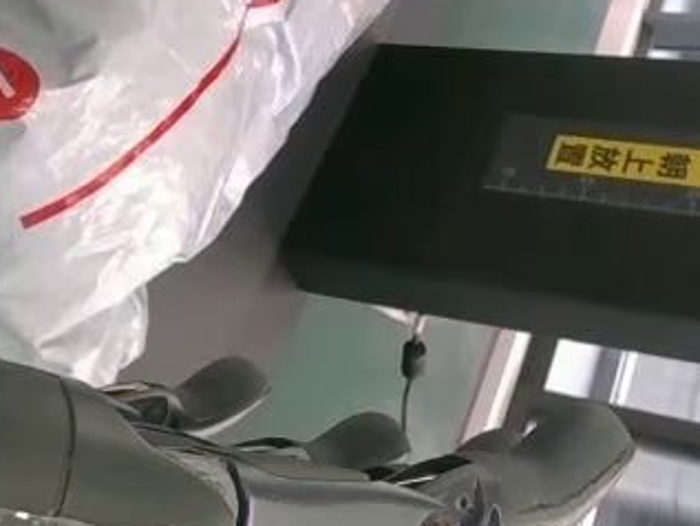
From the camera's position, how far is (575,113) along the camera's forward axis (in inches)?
17.03

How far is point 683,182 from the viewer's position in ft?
1.301

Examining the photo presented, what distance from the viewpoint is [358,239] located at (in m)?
0.436

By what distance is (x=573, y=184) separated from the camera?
0.414m

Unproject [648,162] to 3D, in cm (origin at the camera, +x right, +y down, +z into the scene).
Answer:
(13.0, -4.4, 40.7)

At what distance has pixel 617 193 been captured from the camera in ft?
1.327

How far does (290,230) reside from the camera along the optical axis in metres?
0.452

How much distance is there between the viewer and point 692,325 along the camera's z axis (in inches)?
14.50

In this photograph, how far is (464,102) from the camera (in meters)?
0.458

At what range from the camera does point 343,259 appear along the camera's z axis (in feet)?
1.429
